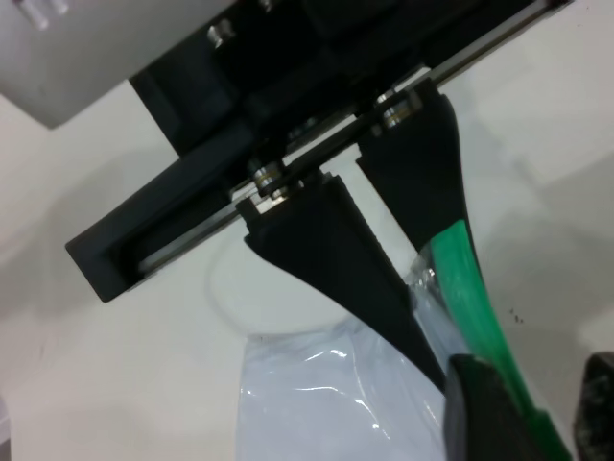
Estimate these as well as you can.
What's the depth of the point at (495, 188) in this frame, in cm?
26.9 cm

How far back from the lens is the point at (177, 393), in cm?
32.0 cm

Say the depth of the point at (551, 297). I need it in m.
0.238 m

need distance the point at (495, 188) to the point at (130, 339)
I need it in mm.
227 mm

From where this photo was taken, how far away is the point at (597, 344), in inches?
8.8 in

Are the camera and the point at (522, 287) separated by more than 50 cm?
nope

